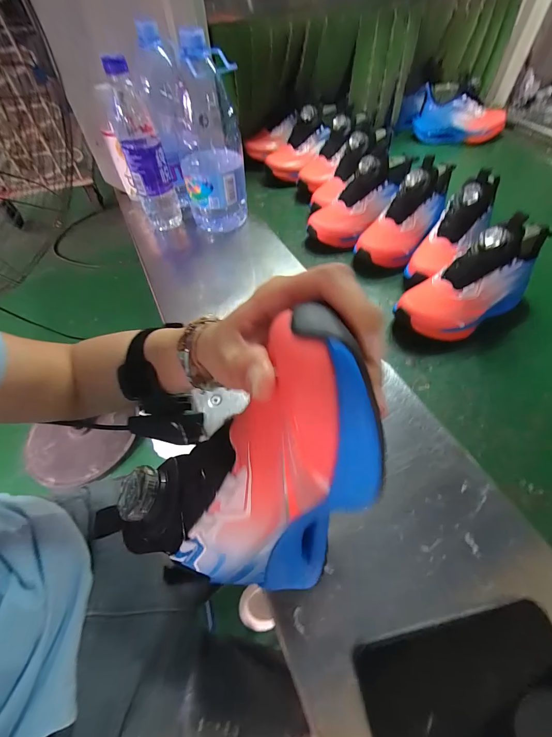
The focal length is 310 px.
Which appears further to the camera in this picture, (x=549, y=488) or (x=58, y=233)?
(x=58, y=233)

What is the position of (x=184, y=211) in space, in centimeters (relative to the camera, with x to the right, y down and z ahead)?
(-18.3, -31.3, 61.3)

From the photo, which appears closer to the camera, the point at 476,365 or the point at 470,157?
the point at 476,365

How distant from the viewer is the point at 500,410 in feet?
1.213

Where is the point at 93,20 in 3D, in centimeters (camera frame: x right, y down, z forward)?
(-28.1, -53.6, 47.3)

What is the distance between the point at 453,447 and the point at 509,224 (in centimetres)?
28.6

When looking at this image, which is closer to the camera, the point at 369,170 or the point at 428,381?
the point at 428,381

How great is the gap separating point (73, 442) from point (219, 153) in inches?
40.26

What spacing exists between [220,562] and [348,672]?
14.3cm

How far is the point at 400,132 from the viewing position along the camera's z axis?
831 mm

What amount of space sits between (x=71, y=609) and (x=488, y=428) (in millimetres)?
480

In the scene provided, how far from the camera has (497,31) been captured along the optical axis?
0.759 m

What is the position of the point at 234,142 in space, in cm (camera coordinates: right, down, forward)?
(-6.9, -37.5, 50.7)

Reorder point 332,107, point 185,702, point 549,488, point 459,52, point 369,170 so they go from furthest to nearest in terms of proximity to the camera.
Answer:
point 459,52 > point 332,107 > point 369,170 > point 549,488 > point 185,702

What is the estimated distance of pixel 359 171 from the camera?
537 millimetres

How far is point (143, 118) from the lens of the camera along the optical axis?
464 millimetres

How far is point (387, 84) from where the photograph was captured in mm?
736

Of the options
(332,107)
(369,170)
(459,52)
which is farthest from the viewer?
(459,52)

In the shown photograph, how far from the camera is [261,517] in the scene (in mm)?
153

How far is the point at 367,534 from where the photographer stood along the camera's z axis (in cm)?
27.8

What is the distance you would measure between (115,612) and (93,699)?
6.5 cm

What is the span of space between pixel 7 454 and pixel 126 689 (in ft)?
3.468

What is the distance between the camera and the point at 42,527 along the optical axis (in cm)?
33.3
